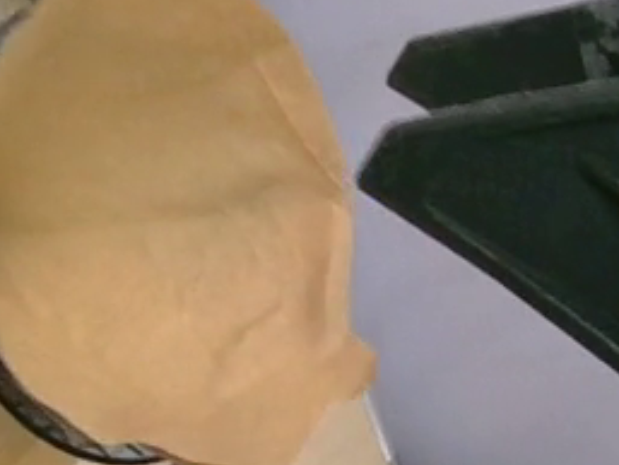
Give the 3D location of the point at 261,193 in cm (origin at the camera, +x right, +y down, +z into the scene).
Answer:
(-1.0, -0.8, 22.5)

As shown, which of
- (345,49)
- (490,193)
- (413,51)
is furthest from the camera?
(345,49)

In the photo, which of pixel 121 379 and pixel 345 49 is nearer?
pixel 121 379

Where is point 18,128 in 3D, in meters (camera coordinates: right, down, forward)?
(-0.050, -0.017, 0.182)

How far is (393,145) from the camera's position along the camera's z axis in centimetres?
17.4

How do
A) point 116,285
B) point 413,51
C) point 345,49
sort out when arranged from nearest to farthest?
point 116,285 < point 413,51 < point 345,49

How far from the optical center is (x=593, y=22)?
25.8cm

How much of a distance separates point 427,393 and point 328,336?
0.477 meters

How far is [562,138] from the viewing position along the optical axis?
0.169 meters

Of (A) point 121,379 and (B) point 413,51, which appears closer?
(A) point 121,379

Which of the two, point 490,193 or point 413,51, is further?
point 413,51

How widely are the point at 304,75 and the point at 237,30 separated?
0.022 metres

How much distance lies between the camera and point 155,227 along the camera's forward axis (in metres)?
0.206

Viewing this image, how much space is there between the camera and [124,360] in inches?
7.56

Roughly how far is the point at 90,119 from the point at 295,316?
63 millimetres

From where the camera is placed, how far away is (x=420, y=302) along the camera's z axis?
68.2cm

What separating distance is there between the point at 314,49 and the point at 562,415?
282 mm

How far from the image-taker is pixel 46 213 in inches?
7.45

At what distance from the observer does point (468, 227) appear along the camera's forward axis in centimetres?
17.5

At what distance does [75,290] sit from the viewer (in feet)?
0.625

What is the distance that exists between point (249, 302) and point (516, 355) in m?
0.466

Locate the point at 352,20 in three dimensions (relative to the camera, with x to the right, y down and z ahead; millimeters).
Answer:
(27, -129, 662)

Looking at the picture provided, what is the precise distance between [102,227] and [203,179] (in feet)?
0.084
